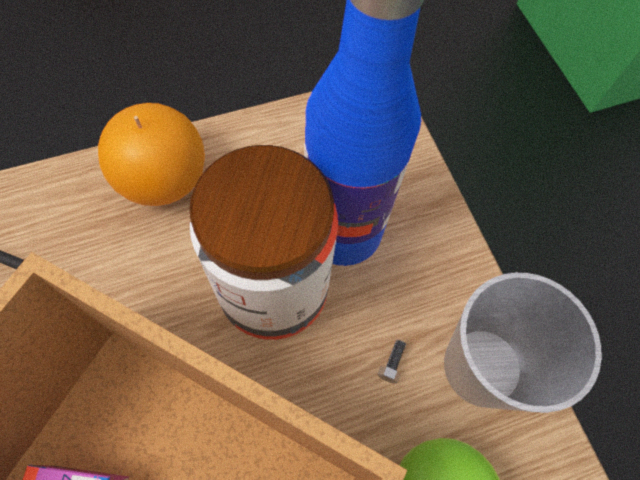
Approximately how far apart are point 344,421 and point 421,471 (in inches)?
2.70

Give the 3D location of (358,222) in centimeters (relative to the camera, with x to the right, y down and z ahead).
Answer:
(2.3, -1.1, 32.0)

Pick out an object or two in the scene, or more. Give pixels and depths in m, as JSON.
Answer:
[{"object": "bolt", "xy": [392, 363], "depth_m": 0.349}]

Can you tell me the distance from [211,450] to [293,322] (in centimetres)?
9.5

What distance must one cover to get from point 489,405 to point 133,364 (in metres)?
0.227

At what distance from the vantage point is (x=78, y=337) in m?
0.317

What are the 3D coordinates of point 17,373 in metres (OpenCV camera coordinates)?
(-0.159, 0.070, 0.277)

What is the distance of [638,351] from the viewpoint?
121.0 cm

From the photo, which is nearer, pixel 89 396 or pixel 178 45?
pixel 89 396

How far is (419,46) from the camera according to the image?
1.563 meters

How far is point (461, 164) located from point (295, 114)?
104.3 centimetres

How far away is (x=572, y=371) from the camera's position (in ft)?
0.976

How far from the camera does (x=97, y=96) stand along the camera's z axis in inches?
56.90

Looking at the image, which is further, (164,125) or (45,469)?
(164,125)

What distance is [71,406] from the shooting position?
0.336m

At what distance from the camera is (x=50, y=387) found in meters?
0.315

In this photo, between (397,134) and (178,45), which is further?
(178,45)

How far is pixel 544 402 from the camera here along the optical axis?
289mm
